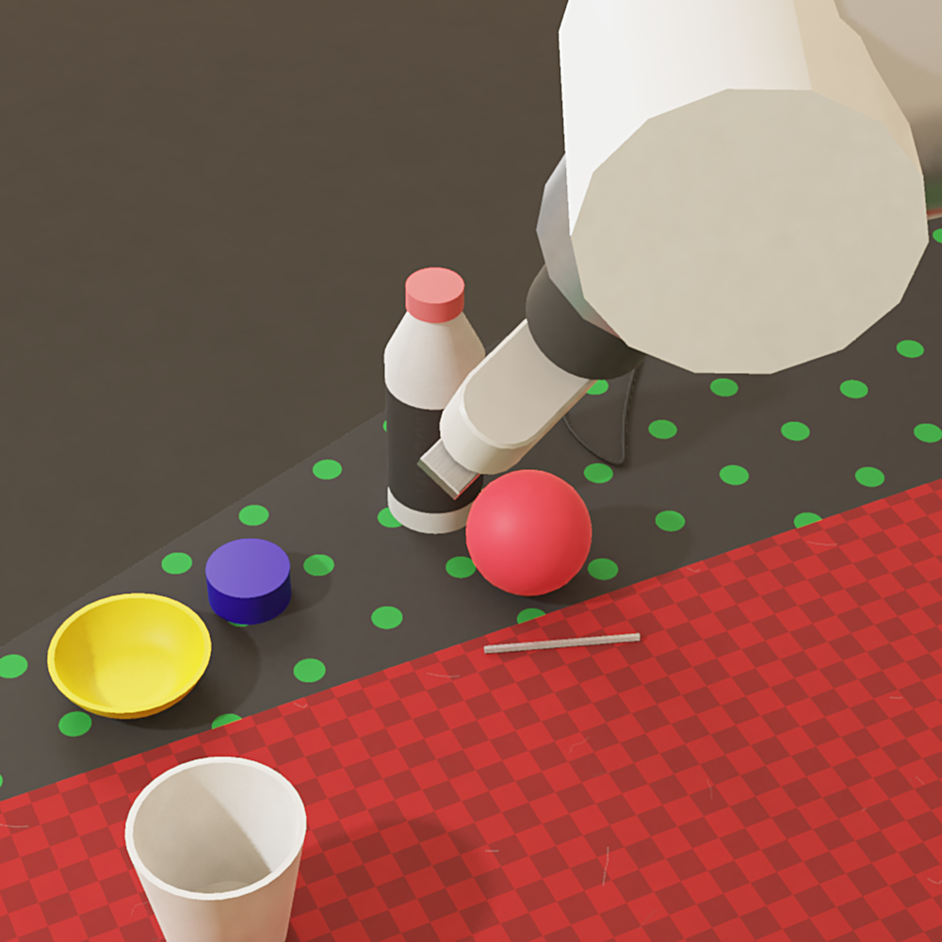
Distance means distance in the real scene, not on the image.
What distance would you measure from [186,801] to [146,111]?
2303 millimetres

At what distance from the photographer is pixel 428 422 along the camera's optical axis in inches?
45.91

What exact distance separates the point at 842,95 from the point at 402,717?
0.62 metres

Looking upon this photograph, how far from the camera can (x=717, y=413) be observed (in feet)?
4.26

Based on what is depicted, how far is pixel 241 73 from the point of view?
3262 millimetres

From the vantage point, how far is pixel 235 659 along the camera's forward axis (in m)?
1.15

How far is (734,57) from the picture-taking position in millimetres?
559

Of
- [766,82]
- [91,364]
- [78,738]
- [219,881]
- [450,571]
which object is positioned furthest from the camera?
[91,364]

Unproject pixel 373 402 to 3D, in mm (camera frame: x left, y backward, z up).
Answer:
(120, -2712, 84)

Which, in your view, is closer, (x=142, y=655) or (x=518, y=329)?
(x=518, y=329)

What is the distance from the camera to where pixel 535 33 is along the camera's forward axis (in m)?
3.35

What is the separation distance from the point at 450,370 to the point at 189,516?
1450mm

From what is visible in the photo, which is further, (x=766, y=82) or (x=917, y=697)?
(x=917, y=697)

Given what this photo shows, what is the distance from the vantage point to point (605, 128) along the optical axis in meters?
0.57

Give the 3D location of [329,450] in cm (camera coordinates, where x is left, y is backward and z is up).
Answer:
(8.2, -127.1, 1.2)

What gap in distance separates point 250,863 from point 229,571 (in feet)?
0.63

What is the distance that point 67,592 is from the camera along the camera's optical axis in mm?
2466
